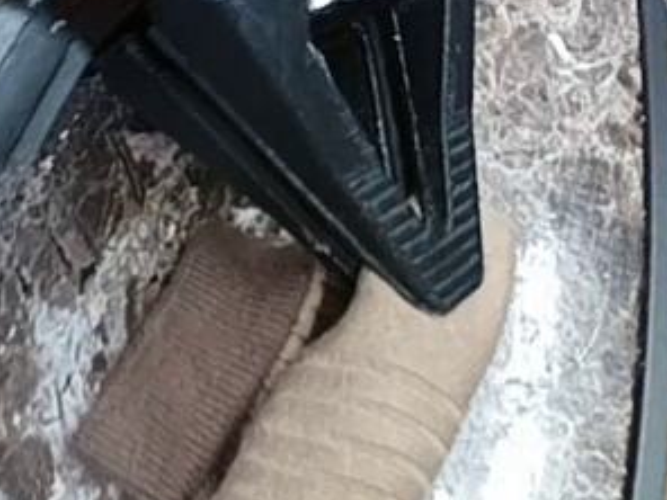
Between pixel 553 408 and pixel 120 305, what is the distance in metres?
0.100

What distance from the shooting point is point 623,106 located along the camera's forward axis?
0.207 metres

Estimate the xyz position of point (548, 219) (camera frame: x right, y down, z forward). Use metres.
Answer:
(0.054, -0.007, 0.188)

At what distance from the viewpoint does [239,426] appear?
0.145 metres

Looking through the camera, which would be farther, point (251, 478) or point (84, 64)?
point (251, 478)

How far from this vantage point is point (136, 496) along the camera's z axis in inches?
5.81

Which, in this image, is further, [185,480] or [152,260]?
[152,260]

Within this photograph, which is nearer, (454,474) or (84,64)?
(84,64)

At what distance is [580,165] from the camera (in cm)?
19.7

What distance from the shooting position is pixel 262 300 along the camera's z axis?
0.519 ft

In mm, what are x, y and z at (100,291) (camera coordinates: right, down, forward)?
(-53, 10, 169)

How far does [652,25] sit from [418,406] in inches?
6.14

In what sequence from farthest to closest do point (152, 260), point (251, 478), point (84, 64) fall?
point (152, 260)
point (251, 478)
point (84, 64)

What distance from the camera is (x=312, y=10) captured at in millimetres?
122

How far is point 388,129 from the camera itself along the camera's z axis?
0.507 ft

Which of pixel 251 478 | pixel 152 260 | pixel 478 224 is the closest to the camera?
pixel 251 478

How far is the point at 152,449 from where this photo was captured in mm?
147

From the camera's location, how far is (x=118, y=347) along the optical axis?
16.4cm

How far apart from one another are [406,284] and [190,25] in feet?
0.200

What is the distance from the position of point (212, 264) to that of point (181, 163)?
1.33 inches

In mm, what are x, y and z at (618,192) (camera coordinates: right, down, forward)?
(75, -15, 194)

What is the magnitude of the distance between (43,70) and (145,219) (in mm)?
84

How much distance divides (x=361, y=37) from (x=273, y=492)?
0.092 m
